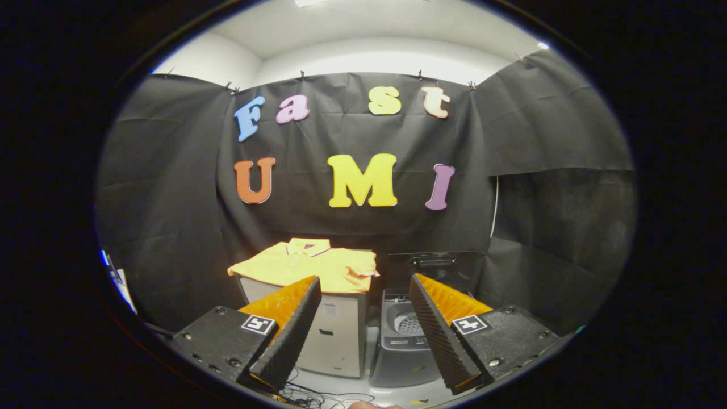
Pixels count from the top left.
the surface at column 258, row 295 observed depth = 38 centimetres.
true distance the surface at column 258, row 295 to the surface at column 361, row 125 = 97 centimetres.
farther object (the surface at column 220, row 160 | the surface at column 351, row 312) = The surface at column 220, row 160.
